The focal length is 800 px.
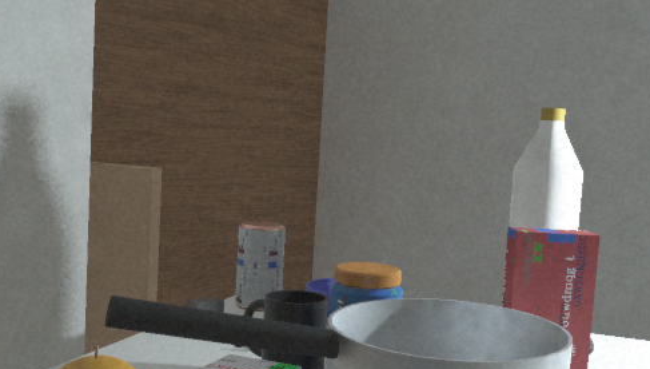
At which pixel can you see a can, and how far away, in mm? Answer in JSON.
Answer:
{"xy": [259, 261], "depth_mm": 1136}

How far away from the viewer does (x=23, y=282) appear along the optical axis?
127.5 cm

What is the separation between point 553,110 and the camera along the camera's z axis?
3.220 feet

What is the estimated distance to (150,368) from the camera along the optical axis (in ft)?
2.857

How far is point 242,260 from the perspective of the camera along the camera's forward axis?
114.6cm

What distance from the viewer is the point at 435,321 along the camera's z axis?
0.745 metres

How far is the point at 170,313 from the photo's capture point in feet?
1.870

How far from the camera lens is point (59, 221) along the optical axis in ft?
4.400
